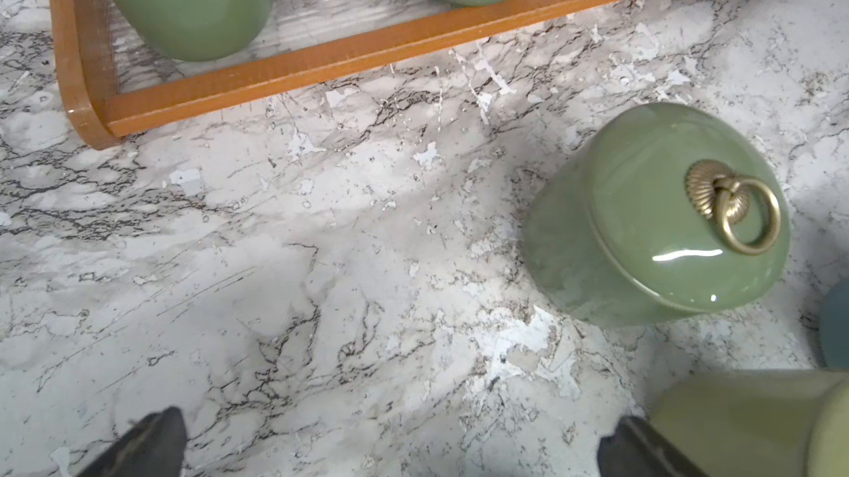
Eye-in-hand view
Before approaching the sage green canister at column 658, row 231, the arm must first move 88 mm right and 6 mm up.
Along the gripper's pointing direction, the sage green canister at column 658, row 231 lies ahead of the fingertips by 63 mm.
